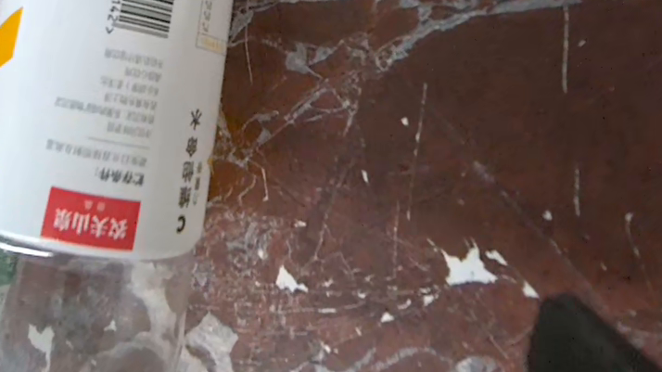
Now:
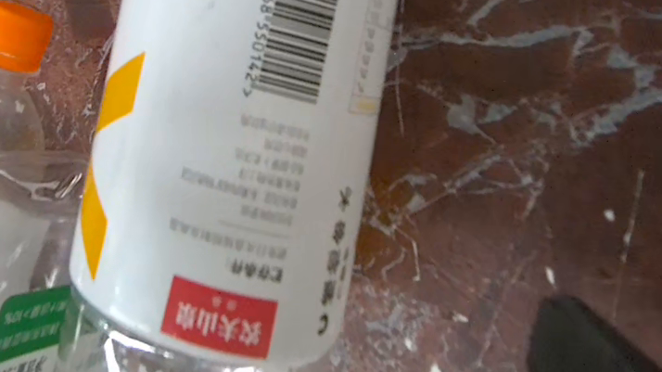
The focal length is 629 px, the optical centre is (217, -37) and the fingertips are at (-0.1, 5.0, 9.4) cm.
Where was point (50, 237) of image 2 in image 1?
out of view
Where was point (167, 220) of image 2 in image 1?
[44, 142]
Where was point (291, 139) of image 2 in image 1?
[147, 67]
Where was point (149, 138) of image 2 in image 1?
[28, 77]
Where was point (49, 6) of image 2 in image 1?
out of view
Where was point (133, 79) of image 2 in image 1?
[13, 31]
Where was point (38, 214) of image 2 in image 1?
out of view
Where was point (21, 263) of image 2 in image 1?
out of view
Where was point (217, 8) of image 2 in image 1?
out of view
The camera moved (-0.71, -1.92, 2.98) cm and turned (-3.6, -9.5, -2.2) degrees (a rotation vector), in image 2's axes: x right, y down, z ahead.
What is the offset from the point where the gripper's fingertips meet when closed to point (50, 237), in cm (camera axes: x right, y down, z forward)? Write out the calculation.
Same point in image 1: out of view, so can't triangulate
Depth ≈ 16.4 cm
Right of the camera ≈ -4.3 cm
Down from the camera ≈ 6.7 cm
Offset = (right, down, depth) - fingertips = (-4.3, 6.7, 16.4) - (-0.1, 5.0, 9.4) = (-4.2, 1.7, 7.0) cm
Between the fingers? no
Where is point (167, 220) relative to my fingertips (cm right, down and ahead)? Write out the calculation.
Same point in image 1: (44, 142)
Lens distortion: small
With the camera's turn undone = (44, 142) rotated by (3.6, 9.5, 2.2) degrees = (148, 91)
Shift in y = 91 - 220 = -129 px
Pixels from centre = 91 - (-37) = 128 px
Depth = (focal length * move down - pixels from centre * move ahead) / shift = (629 * (-1.92) - 128 * 2.98) / (-129) = (-1207.68 - 381.44) / (-129) = -1589.12 / (-129) = 12.3 cm
Right of the camera ≈ -1.0 cm
Down from the camera ≈ 4.7 cm
Offset = (right, down, depth) - fingertips = (-1.0, 4.7, 12.3) - (-0.1, 5.0, 9.4) = (-0.9, -0.3, 2.9) cm
Between the fingers? no
